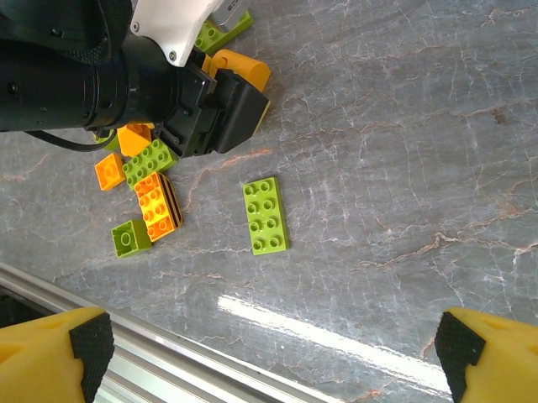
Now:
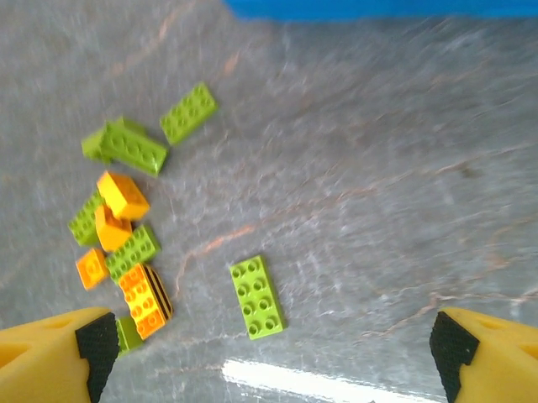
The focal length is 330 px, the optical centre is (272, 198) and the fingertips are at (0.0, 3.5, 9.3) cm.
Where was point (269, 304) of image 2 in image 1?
[276, 224]
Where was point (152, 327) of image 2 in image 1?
[162, 231]
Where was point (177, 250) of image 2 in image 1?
[193, 164]
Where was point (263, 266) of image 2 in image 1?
[276, 188]
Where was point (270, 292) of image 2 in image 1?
[278, 213]
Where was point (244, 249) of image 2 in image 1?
[259, 170]
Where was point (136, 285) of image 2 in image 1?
[151, 191]
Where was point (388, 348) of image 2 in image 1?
[384, 278]
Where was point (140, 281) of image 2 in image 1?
[155, 188]
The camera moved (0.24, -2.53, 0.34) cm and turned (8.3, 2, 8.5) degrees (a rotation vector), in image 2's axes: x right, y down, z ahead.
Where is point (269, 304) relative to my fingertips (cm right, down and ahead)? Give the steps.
In image 1: (276, 224)
Lens distortion: small
Corrected for the turn = (276, 224) rotated by (-8.3, -2, -8.5) degrees = (272, 273)
Parallax in y = 273 - 304 = -31 px
Pixels from centre = 273 - 198 = 75 px
Depth = (focal length × move down - pixels from centre × move ahead) / parallax = (330 × (-2.53) - 75 × 0.34) / (-31) = (-834.9 - 25.5) / (-31) = -860.4 / (-31) = 27.8 cm
Right of the camera = (x - centre x) × depth / focal length = (269 - 272) × 27.8 / 330 = -0.3 cm
Down from the camera = (y - centre y) × depth / focal length = (304 - 198) × 27.8 / 330 = 8.9 cm
Offset = (right, down, depth) - fingertips = (-0.3, 8.9, 27.8) - (0.0, 3.5, 9.3) = (-0.3, 5.4, 18.5) cm
Would closing now pinch that exact spot? no
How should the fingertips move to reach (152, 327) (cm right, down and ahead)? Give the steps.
In image 1: (162, 231)
Lens distortion: small
Corrected for the turn = (162, 231) rotated by (-8.3, -2, -8.5) degrees = (156, 299)
Parallax in y = 299 - 327 = -28 px
Pixels from centre = 299 - 198 = 101 px
Depth = (focal length × move down - pixels from centre × move ahead) / parallax = (330 × (-2.53) - 101 × 0.34) / (-28) = (-834.9 - 34.34) / (-28) = -869.24 / (-28) = 31.0 cm
Right of the camera ≈ -11.4 cm
Down from the camera ≈ 12.2 cm
Offset = (right, down, depth) - fingertips = (-11.4, 12.2, 31.0) - (0.0, 3.5, 9.3) = (-11.4, 8.7, 21.7) cm
Would closing now pinch that exact spot? no
